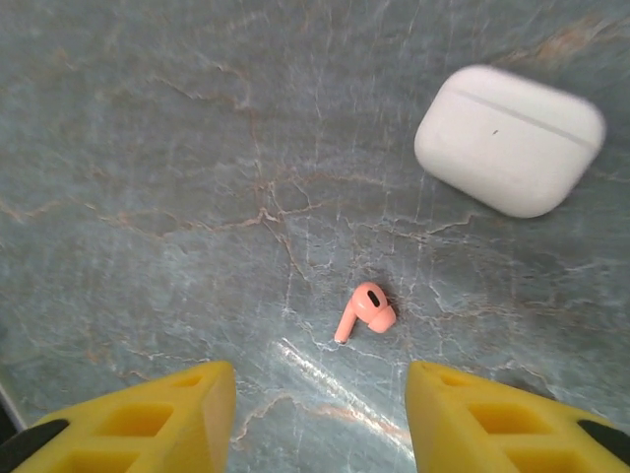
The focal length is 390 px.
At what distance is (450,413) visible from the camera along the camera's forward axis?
6.6cm

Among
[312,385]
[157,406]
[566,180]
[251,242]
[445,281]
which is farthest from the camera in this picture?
[251,242]

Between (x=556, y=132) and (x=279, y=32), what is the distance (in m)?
0.156

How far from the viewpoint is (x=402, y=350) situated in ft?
0.544

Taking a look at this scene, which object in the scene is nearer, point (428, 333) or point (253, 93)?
point (428, 333)

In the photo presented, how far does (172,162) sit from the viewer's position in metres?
0.249

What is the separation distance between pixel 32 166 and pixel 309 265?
0.989ft

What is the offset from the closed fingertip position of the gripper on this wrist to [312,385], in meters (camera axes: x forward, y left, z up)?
(0.092, 0.003, -0.038)

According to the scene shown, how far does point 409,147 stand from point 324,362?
0.352 feet

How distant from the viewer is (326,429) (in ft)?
0.589

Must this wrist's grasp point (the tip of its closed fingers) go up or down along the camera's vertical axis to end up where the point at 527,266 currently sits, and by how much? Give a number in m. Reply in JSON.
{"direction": "up", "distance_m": 0.023}

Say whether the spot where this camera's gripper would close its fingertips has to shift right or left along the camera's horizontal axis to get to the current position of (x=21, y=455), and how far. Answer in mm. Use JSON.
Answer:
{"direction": "left", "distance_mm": 43}

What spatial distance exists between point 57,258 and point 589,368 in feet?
1.155

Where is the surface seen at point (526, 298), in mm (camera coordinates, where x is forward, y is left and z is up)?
(145, -78, -25)

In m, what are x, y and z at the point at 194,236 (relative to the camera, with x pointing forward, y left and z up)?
(0.233, 0.075, -0.002)

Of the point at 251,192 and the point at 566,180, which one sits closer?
the point at 566,180

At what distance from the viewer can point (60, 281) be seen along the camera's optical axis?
303 mm

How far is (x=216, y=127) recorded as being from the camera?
0.232 metres

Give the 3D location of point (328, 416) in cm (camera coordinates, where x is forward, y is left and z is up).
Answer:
(18.0, -0.4, -8.6)

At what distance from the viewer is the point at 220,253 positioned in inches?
8.72

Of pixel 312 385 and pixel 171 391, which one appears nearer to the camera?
pixel 171 391

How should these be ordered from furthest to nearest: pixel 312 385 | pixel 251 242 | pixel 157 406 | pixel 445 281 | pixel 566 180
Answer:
pixel 251 242 > pixel 312 385 > pixel 445 281 > pixel 566 180 > pixel 157 406

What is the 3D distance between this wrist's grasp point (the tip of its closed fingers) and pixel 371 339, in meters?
0.084

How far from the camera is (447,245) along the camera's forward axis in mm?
161

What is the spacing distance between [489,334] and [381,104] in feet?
0.364

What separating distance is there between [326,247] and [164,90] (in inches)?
6.52

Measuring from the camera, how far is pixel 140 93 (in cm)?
27.2
